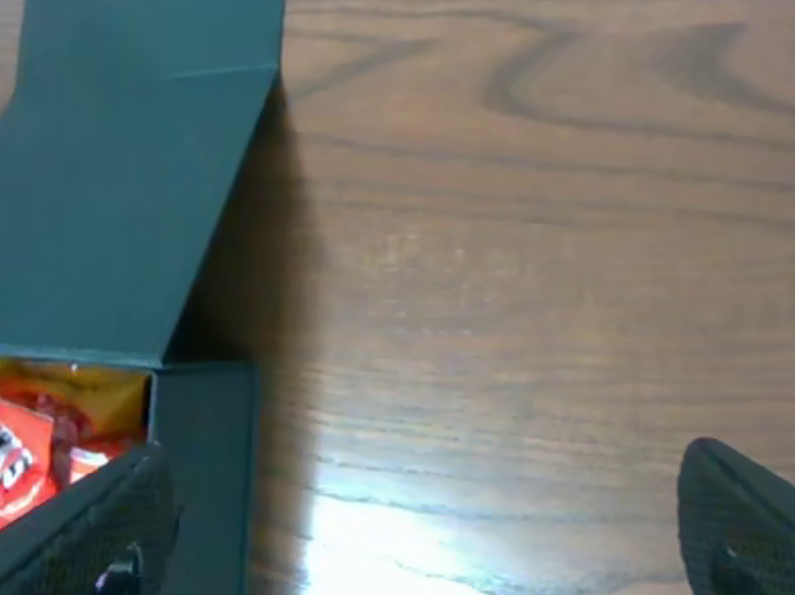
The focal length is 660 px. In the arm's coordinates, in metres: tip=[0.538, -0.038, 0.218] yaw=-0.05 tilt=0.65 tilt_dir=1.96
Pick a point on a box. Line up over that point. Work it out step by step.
Box: pixel (49, 265)
Spot straight below the gripper: (566, 395)
Gap right in the image ≈ -0.248 m
Gap up in the image ≈ 0.062 m
Image right, in the arm's axes = (cos(yaw), sin(yaw)) = (cos(-0.05), sin(-0.05)) = (0.999, -0.050)
Image up, in the arm's axes = (-sin(yaw), cos(yaw)) = (0.050, 0.999)
Move = gap right · image right + gap up · image up = -0.248 · (0.999, -0.050) + 0.062 · (0.050, 0.999) = (-0.245, 0.074) m
New position = tip + move = (0.538, -0.038) + (-0.245, 0.074) = (0.293, 0.036) m
Distance to move = √((-0.245)² + 0.074²) = 0.256 m
Lined up already (within 0.02 m)? 0.256 ≥ 0.02, so no
